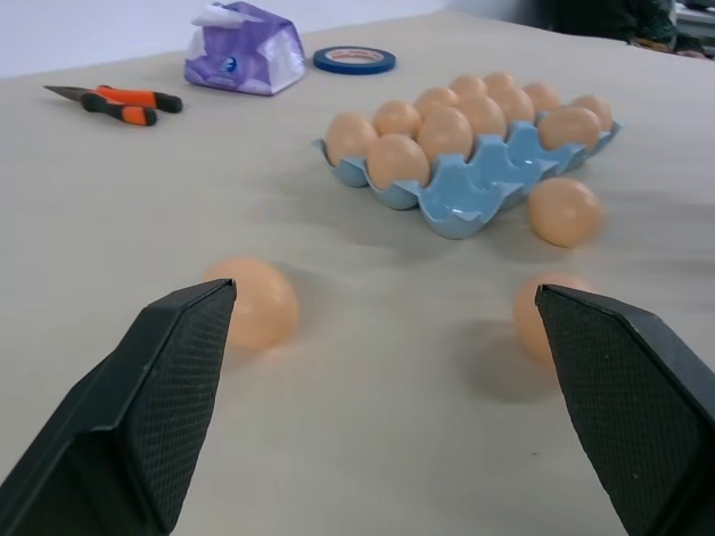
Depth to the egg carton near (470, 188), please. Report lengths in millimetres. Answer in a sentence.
The camera's distance to the egg carton near (470, 188) comes out to 283 mm.
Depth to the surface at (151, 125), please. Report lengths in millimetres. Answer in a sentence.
The camera's distance to the surface at (151, 125) comes out to 414 mm.
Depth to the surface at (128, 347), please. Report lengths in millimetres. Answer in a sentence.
The camera's distance to the surface at (128, 347) comes out to 68 mm.
